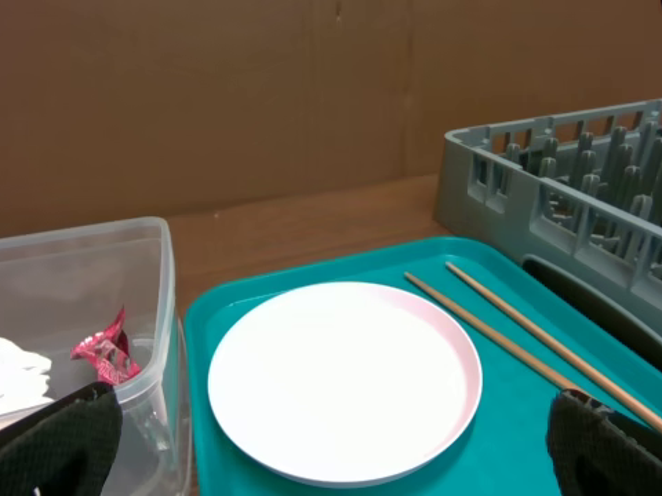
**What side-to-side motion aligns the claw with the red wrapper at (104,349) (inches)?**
I'd say 5.9 in to the left.

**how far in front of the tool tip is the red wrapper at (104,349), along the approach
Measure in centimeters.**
16.1 cm or so.

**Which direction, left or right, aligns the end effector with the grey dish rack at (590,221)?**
Right, I think.

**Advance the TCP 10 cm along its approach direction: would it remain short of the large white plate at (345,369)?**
yes

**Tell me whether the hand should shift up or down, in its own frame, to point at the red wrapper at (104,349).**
To aim directly at the red wrapper at (104,349), the end effector must shift, in its own frame, down.

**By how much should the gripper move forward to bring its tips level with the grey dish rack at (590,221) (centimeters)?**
Around 25.2 cm forward.

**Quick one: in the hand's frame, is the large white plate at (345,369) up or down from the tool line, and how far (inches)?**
Move 5.8 in down.

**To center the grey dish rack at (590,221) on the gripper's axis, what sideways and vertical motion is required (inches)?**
Shift 7.8 in to the right and 2.4 in down.

